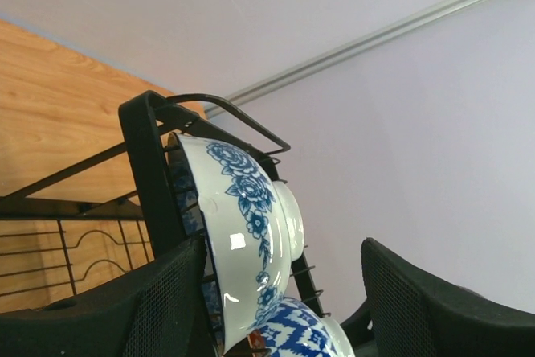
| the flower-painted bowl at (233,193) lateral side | Left. |
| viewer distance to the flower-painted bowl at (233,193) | 15 cm. |
